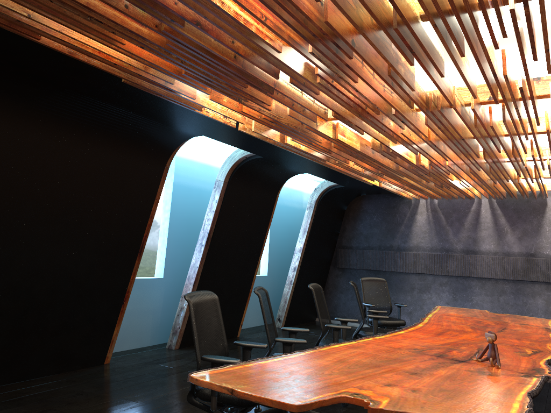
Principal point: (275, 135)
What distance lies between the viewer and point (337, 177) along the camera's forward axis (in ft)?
29.8

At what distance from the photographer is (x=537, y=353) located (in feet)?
14.0

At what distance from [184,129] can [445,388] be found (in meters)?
4.15

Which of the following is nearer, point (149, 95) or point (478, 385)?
point (478, 385)

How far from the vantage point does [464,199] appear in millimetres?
10375

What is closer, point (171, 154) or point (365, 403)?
point (365, 403)

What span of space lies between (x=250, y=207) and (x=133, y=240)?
254 cm

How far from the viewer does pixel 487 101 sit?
4538 mm

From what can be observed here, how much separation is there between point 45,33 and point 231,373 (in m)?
2.52

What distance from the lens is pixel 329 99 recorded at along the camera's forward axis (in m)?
4.40

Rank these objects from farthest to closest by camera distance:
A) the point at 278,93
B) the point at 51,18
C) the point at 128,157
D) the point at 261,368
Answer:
the point at 128,157 → the point at 278,93 → the point at 261,368 → the point at 51,18

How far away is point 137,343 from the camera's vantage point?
24.3 ft

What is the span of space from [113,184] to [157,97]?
167 centimetres

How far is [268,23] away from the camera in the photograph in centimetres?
288

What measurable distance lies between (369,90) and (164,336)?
5942 mm

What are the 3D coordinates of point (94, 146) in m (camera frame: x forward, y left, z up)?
(5.56, 2.13, -0.13)

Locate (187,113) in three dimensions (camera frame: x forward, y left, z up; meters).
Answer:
(5.30, 0.99, 0.25)

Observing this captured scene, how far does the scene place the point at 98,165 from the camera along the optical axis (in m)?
5.65

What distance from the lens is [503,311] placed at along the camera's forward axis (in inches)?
374

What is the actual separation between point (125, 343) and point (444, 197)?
271 inches

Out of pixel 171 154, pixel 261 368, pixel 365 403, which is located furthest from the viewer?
pixel 171 154

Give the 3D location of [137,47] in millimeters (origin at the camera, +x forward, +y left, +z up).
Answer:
(3435, 1005, 646)

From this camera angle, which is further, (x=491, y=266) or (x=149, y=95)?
(x=491, y=266)
